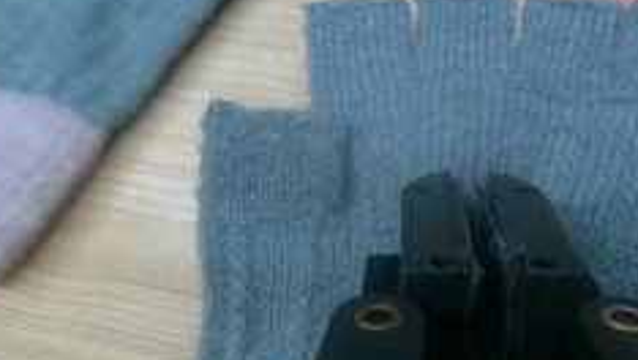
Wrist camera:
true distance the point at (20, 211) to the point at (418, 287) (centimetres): 13.1
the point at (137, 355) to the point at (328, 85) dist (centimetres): 8.3
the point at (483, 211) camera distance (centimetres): 8.7
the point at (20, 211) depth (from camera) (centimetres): 16.5
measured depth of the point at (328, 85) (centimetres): 11.5
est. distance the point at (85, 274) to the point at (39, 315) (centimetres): 1.5
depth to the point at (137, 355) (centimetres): 14.9
